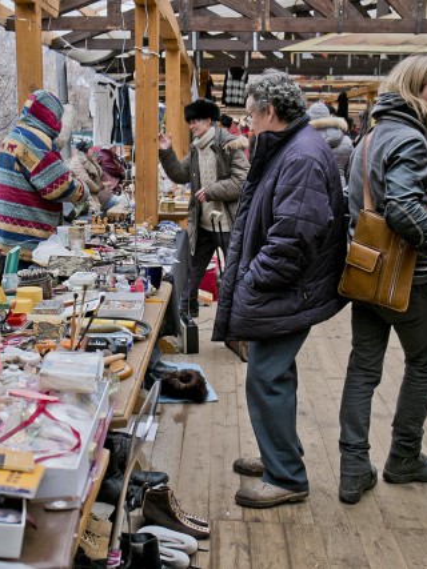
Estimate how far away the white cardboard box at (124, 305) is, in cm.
293.0
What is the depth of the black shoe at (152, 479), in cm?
291.1
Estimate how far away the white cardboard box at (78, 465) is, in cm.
135.8
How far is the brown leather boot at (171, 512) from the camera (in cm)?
270.5
